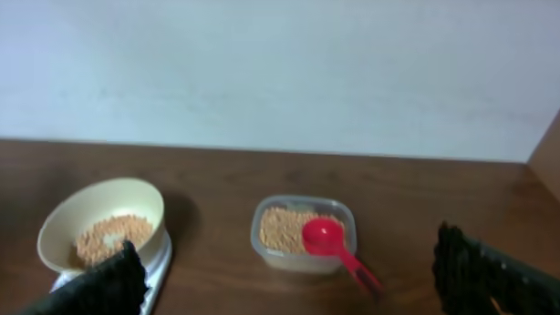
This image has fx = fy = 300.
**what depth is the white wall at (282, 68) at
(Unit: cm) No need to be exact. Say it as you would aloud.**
Fifty-nine centimetres.

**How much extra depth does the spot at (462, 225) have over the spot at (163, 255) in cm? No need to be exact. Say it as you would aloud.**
Eight centimetres.

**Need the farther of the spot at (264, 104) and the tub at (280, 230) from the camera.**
The spot at (264, 104).

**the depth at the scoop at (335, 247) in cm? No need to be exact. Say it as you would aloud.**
Forty-three centimetres.

